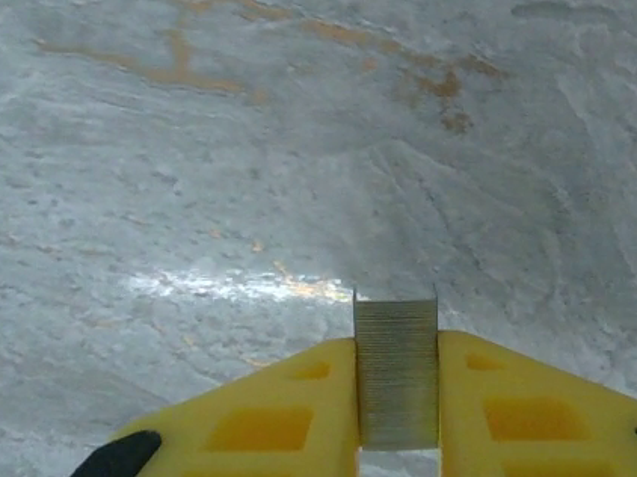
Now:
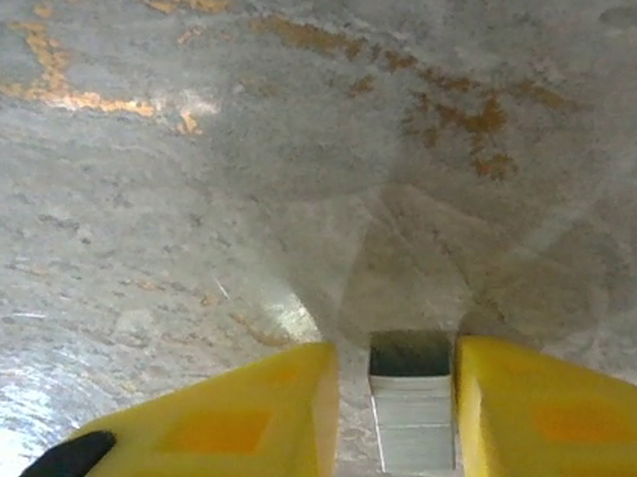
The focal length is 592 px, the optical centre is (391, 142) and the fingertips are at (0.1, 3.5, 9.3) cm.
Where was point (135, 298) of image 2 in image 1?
[204, 245]
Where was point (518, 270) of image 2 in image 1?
[485, 215]
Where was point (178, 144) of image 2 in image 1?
[249, 111]
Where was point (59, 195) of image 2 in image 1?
[168, 155]
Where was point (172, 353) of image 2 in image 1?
[225, 302]
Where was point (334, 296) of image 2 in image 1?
[349, 243]
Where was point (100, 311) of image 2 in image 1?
[178, 259]
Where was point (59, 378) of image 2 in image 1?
[137, 329]
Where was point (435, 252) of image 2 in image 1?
[421, 199]
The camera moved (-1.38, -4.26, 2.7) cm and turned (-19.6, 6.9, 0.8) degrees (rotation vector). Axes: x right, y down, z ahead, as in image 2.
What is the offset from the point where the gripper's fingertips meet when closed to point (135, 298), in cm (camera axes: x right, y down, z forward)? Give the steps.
In image 1: (204, 245)
Lens distortion: small
Without the rotation = (204, 245) rotated by (19.6, -6.9, -0.8) degrees = (122, 44)
Parallax in y = 44 - 298 = -254 px
Pixels from centre = 44 - 142 = -98 px
Depth = (focal length * move down - pixels from centre * move ahead) / parallax = (592 * (-4.26) - (-98) * 2.7) / (-254) = (-2521.92 - (-264.6)) / (-254) = -2257.32 / (-254) = 8.9 cm
Right of the camera = (x - centre x) * depth / focal length = (135 - 391) * 8.9 / 592 = -3.8 cm
Down from the camera = (y - centre y) * depth / focal length = (298 - 142) * 8.9 / 592 = 2.3 cm
From the fingertips = (right, down, depth) - fingertips = (-3.8, 2.3, 8.9) - (0.1, 3.5, 9.3) = (-3.9, -1.2, -0.4) cm
If I closed now, would that point be between the fingertips? maybe
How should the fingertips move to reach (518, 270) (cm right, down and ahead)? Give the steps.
In image 1: (485, 215)
Lens distortion: small
Without the rotation = (485, 215) rotated by (19.6, -6.9, -0.8) degrees = (413, 9)
Parallax in y = 9 - 270 = -261 px
Pixels from centre = 9 - 142 = -133 px
Depth = (focal length * move down - pixels from centre * move ahead) / parallax = (592 * (-4.26) - (-133) * 2.7) / (-261) = (-2521.92 - (-359.1)) / (-261) = -2162.82 / (-261) = 8.3 cm
Right of the camera = (x - centre x) * depth / focal length = (518 - 391) * 8.3 / 592 = 1.8 cm
Down from the camera = (y - centre y) * depth / focal length = (270 - 142) * 8.3 / 592 = 1.8 cm
From the fingertips = (right, down, depth) - fingertips = (1.8, 1.8, 8.3) - (0.1, 3.5, 9.3) = (1.7, -1.7, -1.0) cm
If I closed now, would that point be between the fingertips? no
